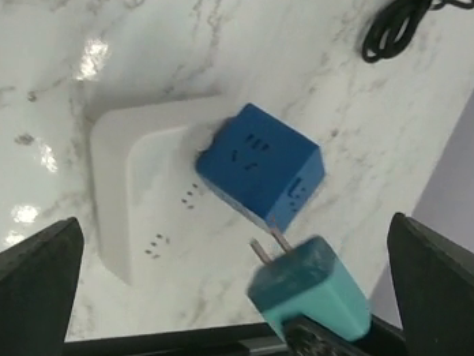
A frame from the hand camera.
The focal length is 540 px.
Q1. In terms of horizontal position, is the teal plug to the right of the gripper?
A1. yes

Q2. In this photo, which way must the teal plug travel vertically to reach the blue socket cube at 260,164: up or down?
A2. up

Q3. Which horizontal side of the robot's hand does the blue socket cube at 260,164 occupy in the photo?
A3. right

